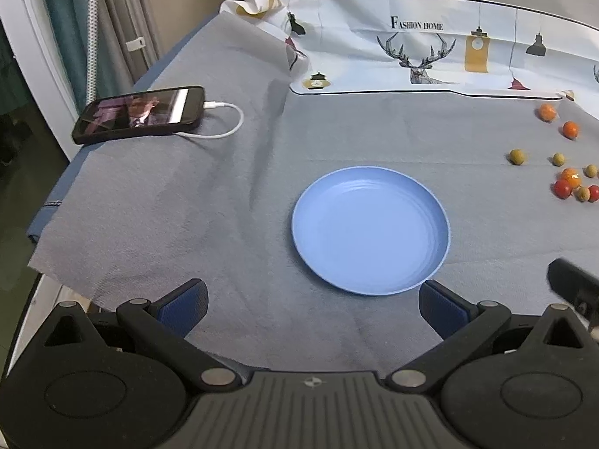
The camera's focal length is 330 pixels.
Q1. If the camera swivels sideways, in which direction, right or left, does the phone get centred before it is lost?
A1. Left

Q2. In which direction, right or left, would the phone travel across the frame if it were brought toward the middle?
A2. Right

